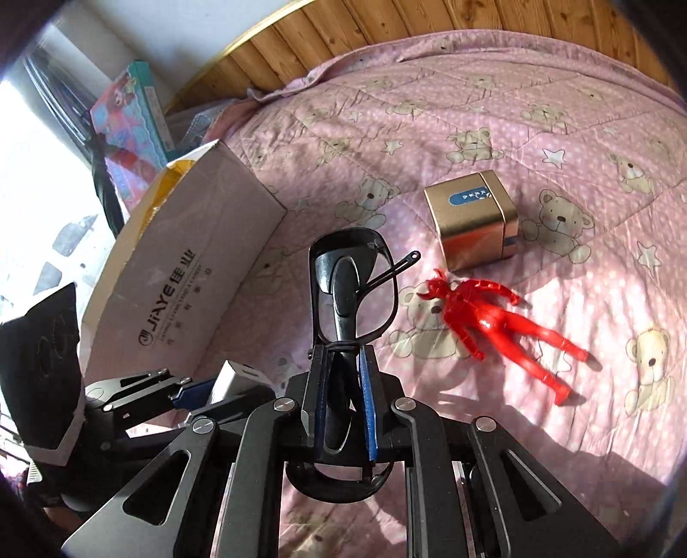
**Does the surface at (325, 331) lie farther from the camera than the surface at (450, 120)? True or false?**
False.

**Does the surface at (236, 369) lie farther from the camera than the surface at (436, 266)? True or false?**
False.

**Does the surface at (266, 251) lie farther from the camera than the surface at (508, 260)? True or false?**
True.

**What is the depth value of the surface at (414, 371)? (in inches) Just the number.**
6.2

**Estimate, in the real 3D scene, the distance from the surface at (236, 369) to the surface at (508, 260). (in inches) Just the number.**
7.5

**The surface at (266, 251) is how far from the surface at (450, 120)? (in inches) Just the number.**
10.3

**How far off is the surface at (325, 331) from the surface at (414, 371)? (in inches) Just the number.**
2.5

